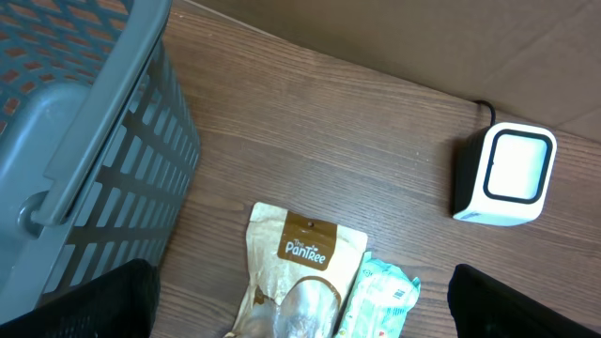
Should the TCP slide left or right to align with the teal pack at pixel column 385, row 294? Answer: right
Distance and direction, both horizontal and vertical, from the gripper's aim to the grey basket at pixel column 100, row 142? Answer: left: 10 cm and up: 2 cm
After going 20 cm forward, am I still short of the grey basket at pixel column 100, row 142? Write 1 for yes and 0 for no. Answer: 0
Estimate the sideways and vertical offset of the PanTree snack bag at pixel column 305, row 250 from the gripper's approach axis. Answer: right: 1 cm and down: 18 cm
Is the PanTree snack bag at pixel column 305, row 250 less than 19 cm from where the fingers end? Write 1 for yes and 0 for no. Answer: 0
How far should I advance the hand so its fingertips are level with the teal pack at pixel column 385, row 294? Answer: about 20 cm
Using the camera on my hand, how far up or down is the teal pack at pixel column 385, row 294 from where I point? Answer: down: 23 cm
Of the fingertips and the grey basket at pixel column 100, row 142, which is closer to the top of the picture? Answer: the grey basket at pixel column 100, row 142
